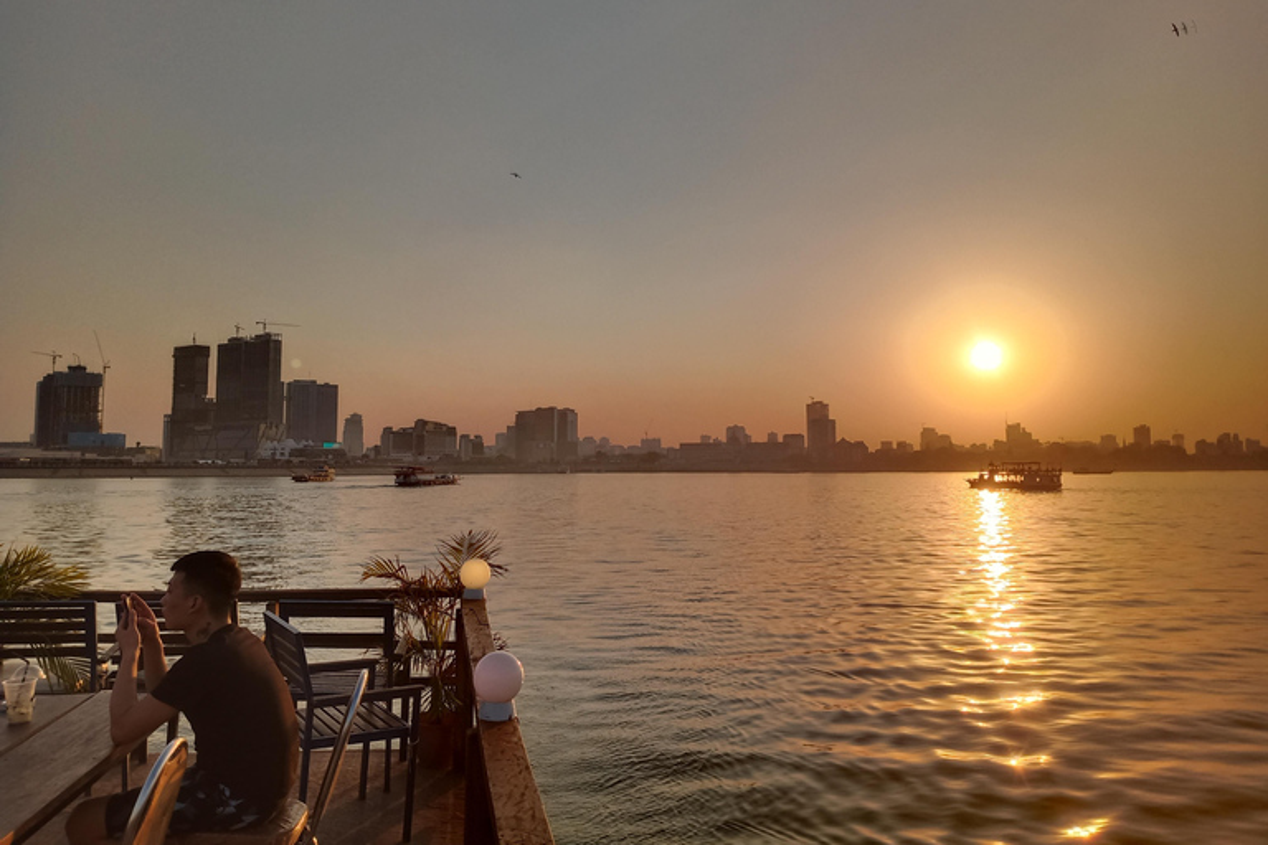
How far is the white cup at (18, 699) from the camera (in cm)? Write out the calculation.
Edge pixels: (20, 679), (20, 724)
Physical size ≈ 19.6 cm
Size in pixels = 724 - 679 = 45 px
Focal length ≈ 800 px
Distance = focal length · physical size / size in pixels = 800 · 19.6 / 45 = 348.4 cm
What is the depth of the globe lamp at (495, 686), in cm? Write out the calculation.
Edge pixels: (498, 650), (498, 722)
Physical size ≈ 28.4 cm
Size in pixels = 722 - 650 = 72 px
Distance = focal length · physical size / size in pixels = 800 · 28.4 / 72 = 315.6 cm
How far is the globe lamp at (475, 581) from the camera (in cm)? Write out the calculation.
Edge pixels: (475, 557), (475, 600)
Physical size ≈ 29.3 cm
Size in pixels = 600 - 557 = 43 px
Distance = focal length · physical size / size in pixels = 800 · 29.3 / 43 = 545.1 cm
